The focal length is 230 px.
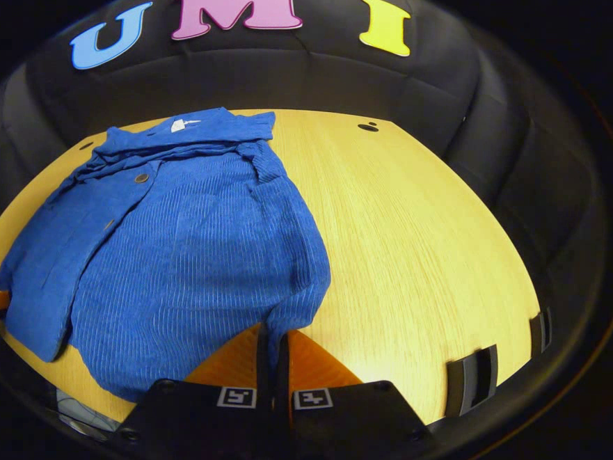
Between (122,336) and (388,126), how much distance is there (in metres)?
0.77

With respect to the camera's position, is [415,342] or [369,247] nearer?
[415,342]

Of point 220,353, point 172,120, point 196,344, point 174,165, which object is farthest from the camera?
point 172,120

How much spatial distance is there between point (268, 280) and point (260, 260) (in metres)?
0.02

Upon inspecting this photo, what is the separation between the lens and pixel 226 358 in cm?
9.1

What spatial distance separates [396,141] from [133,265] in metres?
0.58

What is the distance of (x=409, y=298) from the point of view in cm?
17.6

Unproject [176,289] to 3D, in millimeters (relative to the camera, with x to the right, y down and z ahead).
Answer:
(-102, 54, 149)

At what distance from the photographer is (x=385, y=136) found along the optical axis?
0.50 metres

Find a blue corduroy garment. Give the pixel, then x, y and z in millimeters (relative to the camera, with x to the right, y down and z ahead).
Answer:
(184, 248), at (-110, 18, 179)

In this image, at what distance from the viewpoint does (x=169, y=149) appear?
289 millimetres

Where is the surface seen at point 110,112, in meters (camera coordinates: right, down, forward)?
(-0.636, -0.486, 0.422)

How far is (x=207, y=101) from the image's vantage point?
0.52m

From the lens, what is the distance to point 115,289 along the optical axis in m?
0.13

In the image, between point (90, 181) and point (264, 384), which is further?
point (90, 181)

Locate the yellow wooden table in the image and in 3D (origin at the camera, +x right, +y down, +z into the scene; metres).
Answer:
(414, 248), at (0.119, 0.021, 0.222)

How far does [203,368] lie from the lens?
0.08 m

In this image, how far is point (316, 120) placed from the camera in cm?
52.6

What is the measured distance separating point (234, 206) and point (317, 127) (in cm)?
37.1
